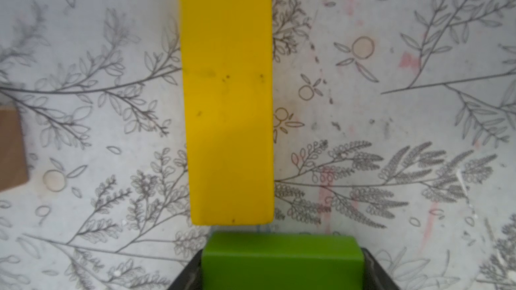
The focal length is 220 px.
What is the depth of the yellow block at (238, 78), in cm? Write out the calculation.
True size ≈ 2.9 cm
Opposite edges: (183, 80), (271, 78)
Size in the image = sqrt((271 - 183)^2 + (80 - 78)^2) = 88 px
Depth = focal length * true size / size in the image = 220 * 2.9 / 88 = 7.2 cm
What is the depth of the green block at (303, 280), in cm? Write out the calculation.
True size ≈ 5.8 cm
Opposite edges: (202, 277), (362, 283)
Size in the image = sqrt((362 - 202)^2 + (283 - 277)^2) = 160 px
Depth = focal length * true size / size in the image = 220 * 5.8 / 160 = 8.0 cm
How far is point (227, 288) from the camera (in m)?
0.081
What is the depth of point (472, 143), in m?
0.094
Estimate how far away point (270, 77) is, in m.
0.074
